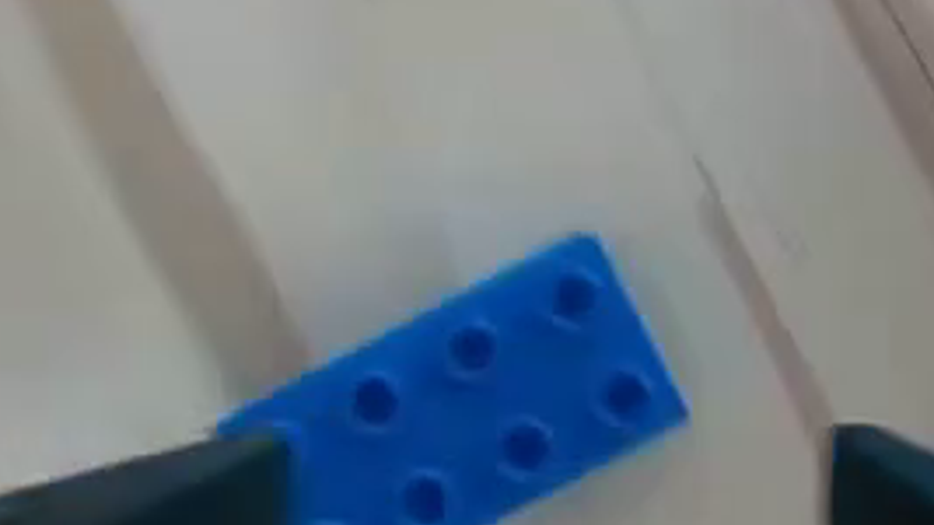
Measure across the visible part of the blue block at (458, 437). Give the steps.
Real span: about 3.1 cm
Endpoints: (399, 323), (500, 515)
Apparent span = sqrt((500 - 399)^2 + (515 - 323)^2) = 217 px
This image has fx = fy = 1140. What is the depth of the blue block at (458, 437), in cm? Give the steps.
Depth = focal length * real span / apparent span = 1140 * 3.1 / 217 = 16.3 cm
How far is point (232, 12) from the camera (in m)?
0.19
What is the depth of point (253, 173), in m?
0.19
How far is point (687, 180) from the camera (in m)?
0.19
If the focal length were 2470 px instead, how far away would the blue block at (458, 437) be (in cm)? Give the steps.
Depth = focal length * real span / apparent span = 2470 * 3.1 / 217 = 35.3 cm
